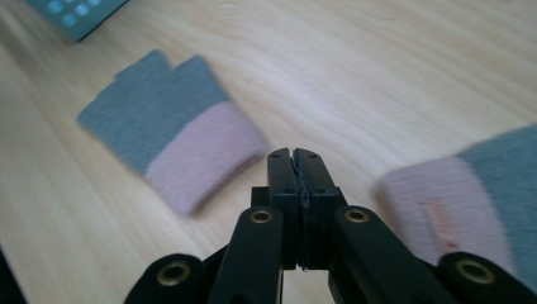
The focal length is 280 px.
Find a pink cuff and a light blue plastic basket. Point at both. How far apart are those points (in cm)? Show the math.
Pink cuff: at (171, 143), depth ~ 20.6 cm
Light blue plastic basket: at (76, 13), depth ~ 25.8 cm
Difference in the image plane ~ 16.6 cm
Depth difference = 25.8 - 20.6 = 5.2 cm
Distance = sqrt(difference in the image plane**2 + depth difference**2) = sqrt(16.6**2 + 5.2**2) = 17.4 cm
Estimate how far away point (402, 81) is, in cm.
20.7
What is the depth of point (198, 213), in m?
0.20
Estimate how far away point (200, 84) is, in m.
0.23
